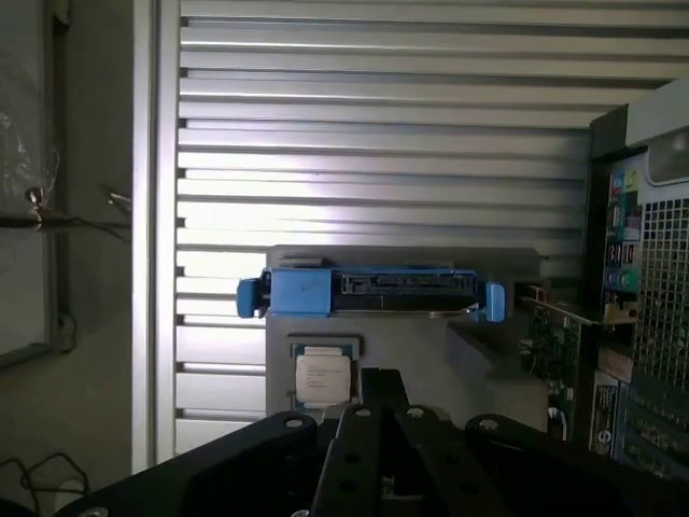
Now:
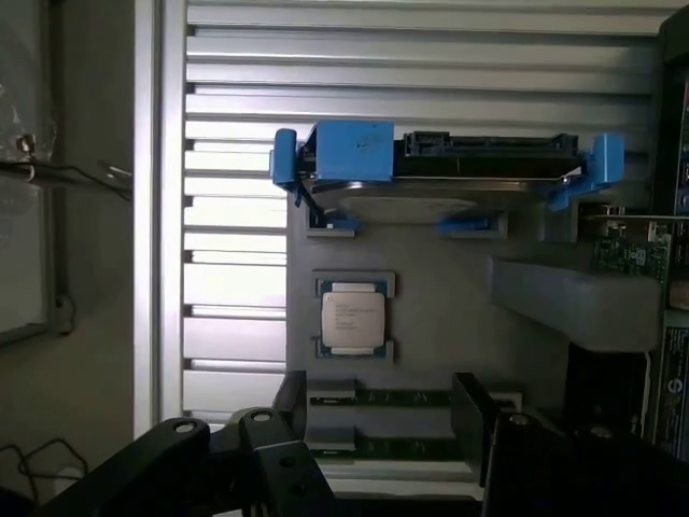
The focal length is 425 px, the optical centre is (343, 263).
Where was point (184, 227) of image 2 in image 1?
[176, 294]
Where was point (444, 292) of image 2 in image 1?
[403, 353]
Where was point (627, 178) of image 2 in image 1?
[564, 252]
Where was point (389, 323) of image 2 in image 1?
[354, 381]
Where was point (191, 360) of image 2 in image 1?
[182, 409]
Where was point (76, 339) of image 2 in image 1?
[78, 357]
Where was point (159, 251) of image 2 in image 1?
[155, 314]
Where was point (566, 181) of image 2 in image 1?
[469, 311]
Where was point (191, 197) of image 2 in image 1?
[182, 268]
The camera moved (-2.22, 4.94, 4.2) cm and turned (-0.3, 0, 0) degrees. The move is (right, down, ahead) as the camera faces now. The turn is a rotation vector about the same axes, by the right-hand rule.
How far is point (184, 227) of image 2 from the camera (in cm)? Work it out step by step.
In image 1: (176, 294)
Lens distortion: small
With the camera's turn undone = (176, 294) rotated by (0.3, 0, 0) degrees = (176, 292)
Shift in y = 292 − 227 = 65 px
Pixels from centre = 292 − 263 = 29 px
Depth = (focal length × move down − pixels from centre × move ahead) / shift = (425 × 4.94 − 29 × 4.2) / 65 = (2099.5 − 121.8) / 65 = 1977.7 / 65 = 30.4 cm
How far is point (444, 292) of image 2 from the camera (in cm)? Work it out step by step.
In image 1: (403, 353)
Lens distortion: small
With the camera's turn undone = (403, 353) rotated by (0.3, 0, 0) degrees = (403, 351)
Shift in y = 351 − 292 = 59 px
Pixels from centre = 351 − 263 = 88 px
Depth = (focal length × move down − pixels from centre × move ahead) / shift = (425 × 4.94 − 88 × 4.2) / 59 = (2099.5 − 369.6) / 59 = 1729.9 / 59 = 29.3 cm
